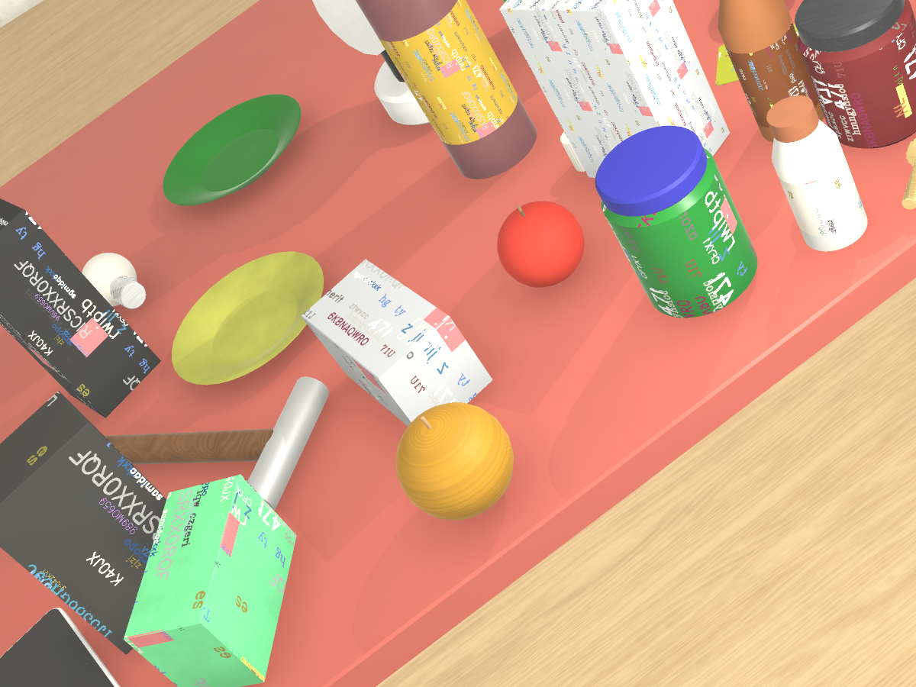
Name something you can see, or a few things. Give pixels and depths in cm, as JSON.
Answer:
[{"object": "box", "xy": [395, 343], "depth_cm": 94.3}, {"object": "bottle", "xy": [815, 175], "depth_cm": 86.7}]

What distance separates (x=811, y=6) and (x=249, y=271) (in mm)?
536

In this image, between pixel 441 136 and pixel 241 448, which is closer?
pixel 241 448

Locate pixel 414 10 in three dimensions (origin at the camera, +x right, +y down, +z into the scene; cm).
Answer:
(-3.4, -25.8, 104.9)

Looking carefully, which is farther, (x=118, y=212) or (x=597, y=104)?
(x=118, y=212)

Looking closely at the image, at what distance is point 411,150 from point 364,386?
30.7 centimetres

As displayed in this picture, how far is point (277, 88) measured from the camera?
57.47 inches

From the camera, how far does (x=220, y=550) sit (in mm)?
877

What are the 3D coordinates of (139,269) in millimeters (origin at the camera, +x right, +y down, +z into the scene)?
(-313, -73, 1332)

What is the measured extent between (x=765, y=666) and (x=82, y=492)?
2.916 ft

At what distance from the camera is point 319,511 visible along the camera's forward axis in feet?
3.187

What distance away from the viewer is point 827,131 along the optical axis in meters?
0.864

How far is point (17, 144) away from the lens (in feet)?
11.531

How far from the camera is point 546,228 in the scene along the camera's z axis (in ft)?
3.220

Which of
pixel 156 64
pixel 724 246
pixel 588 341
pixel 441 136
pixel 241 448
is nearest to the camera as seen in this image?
pixel 724 246

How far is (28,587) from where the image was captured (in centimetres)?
106.9

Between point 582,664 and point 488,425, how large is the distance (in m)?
0.835

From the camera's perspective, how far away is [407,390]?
94.2 centimetres
